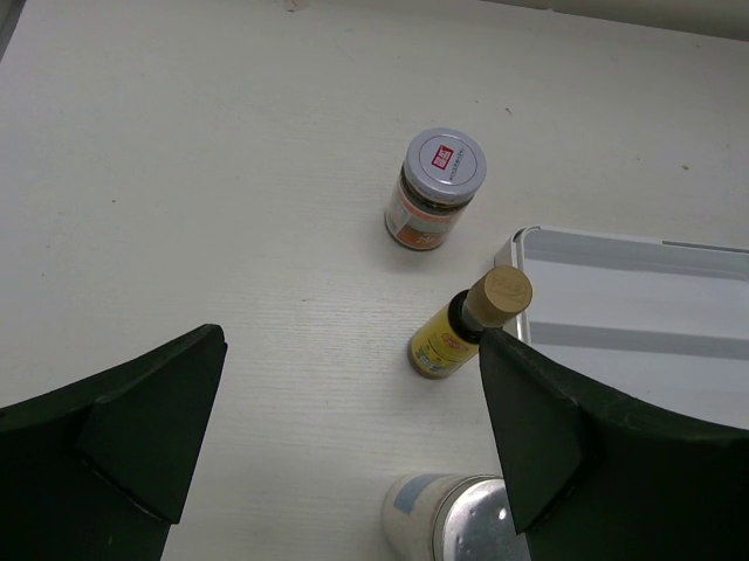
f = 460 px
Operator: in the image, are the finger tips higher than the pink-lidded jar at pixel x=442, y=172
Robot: no
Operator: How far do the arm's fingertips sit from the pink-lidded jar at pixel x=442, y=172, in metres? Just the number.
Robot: 0.221
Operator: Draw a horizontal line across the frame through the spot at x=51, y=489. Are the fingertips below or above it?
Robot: above
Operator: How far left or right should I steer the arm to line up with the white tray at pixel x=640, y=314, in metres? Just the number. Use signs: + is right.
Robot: +0.255
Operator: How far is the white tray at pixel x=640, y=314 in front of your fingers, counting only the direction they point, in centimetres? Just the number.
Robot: 16.2
